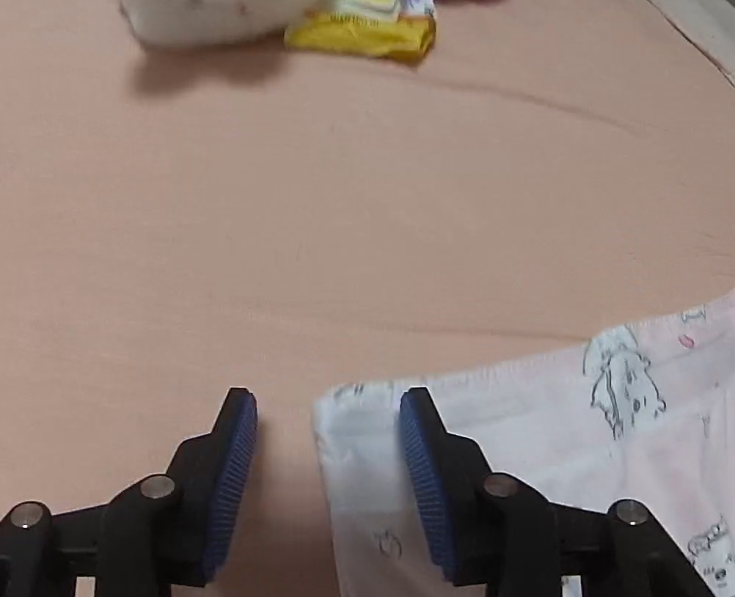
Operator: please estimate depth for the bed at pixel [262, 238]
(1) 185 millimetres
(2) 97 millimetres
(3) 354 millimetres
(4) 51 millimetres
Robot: (1)
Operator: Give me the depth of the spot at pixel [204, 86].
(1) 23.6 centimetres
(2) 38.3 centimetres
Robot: (1)
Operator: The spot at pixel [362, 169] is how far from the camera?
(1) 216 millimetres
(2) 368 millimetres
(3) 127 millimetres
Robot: (1)
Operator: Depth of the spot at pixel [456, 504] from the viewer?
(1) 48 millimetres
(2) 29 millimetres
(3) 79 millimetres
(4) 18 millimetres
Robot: (3)
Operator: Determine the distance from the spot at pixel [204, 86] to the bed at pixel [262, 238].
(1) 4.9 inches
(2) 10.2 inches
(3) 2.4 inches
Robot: (1)
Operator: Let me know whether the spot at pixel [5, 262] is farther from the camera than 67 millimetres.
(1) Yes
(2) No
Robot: (1)
